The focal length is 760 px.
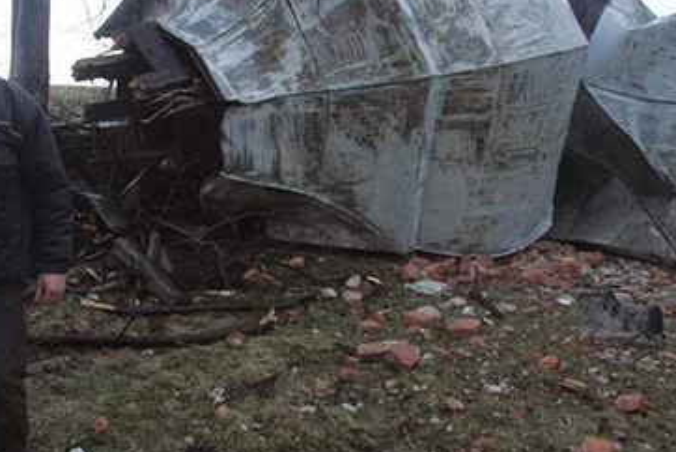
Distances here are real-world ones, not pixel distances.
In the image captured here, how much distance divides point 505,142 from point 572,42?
0.99m

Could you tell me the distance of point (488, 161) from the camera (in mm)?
5471

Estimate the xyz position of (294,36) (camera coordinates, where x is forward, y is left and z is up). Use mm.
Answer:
(5241, 307, 1320)

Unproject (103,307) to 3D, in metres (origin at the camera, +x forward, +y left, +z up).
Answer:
(4.36, 1.36, -0.47)

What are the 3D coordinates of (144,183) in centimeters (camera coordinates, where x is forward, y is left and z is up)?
(549, 142, 31)

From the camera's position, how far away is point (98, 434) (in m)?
2.97

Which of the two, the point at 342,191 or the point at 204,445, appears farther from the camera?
the point at 342,191

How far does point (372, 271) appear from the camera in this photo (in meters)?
5.17

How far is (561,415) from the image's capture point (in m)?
3.34

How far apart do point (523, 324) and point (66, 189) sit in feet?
9.22

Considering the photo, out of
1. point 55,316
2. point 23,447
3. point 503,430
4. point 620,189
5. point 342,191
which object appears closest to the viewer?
point 23,447

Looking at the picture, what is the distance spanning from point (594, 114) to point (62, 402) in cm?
494

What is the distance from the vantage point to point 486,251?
5746 mm

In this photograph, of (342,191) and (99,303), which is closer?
(99,303)

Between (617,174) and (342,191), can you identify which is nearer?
(342,191)

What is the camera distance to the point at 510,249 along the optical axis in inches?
232

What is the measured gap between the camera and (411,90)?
16.8 ft

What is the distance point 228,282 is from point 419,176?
4.96ft

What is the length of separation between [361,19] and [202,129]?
1.37 metres

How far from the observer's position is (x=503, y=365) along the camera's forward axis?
384cm

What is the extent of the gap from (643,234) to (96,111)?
14.6 feet

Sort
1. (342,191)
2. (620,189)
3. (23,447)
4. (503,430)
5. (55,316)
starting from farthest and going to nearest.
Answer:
(620,189) → (342,191) → (55,316) → (503,430) → (23,447)

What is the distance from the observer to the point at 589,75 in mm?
6612
